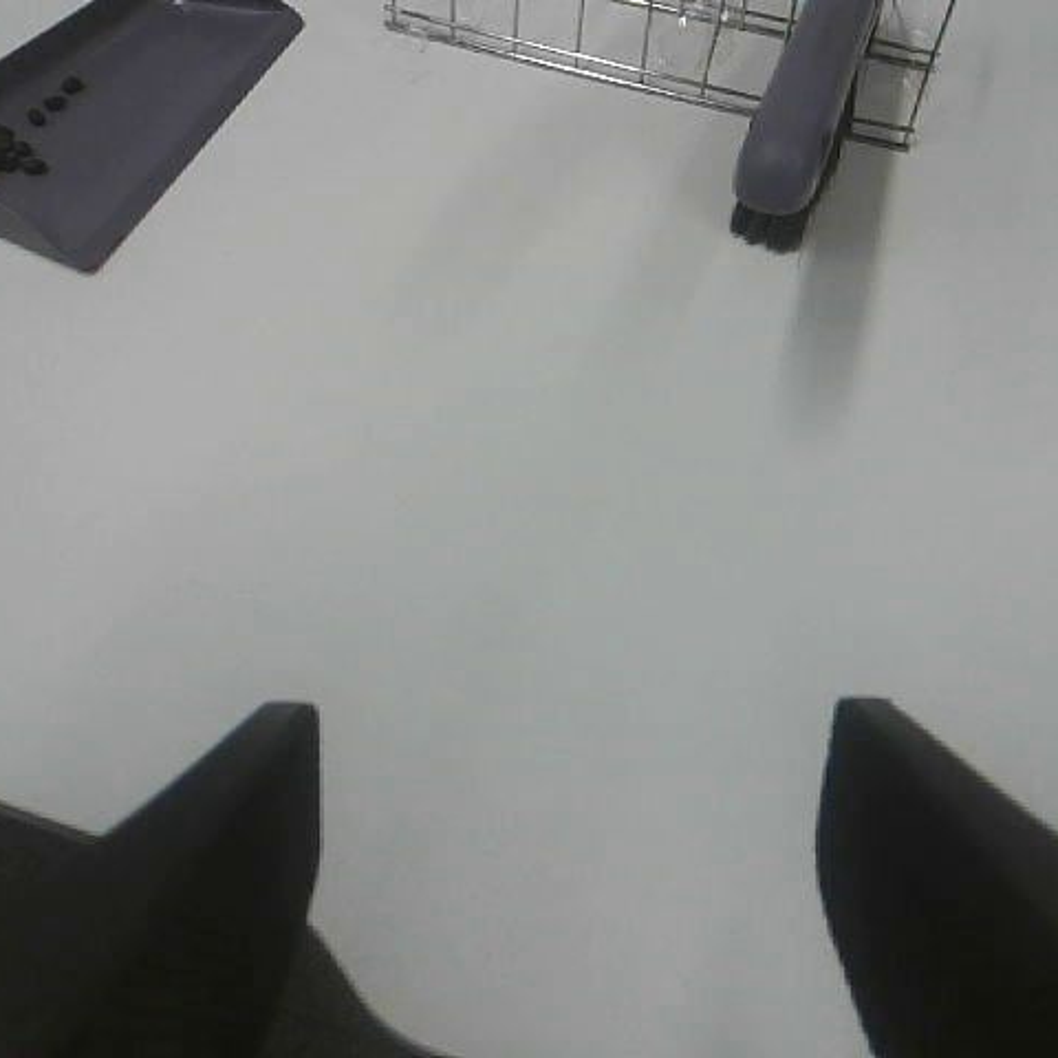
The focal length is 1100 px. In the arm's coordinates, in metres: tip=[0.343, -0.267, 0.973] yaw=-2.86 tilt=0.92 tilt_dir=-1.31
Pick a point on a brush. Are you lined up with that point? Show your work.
Brush: at (805, 122)
Going straight down, the gripper lands at: (526, 1034)
Error right in the picture ≈ 0.096 m
Error up in the picture ≈ 0.293 m
Picture right, in the arm's axes = (cos(yaw), sin(yaw)) = (cos(-2.86), sin(-2.86)) = (-0.961, -0.278)
Picture up, in the arm's axes = (-sin(yaw), cos(yaw)) = (0.278, -0.961)
Move = error right × picture right + error up × picture up = 0.096 × (-0.961, -0.278) + 0.293 × (0.278, -0.961) = (-0.011, -0.308) m
New position = tip + move = (0.343, -0.267) + (-0.011, -0.308) = (0.332, -0.575) m
Distance to move = √((-0.011)² + (-0.308)²) = 0.308 m
Lined up (within 0.02 m)? 0.308 ≥ 0.02, so no
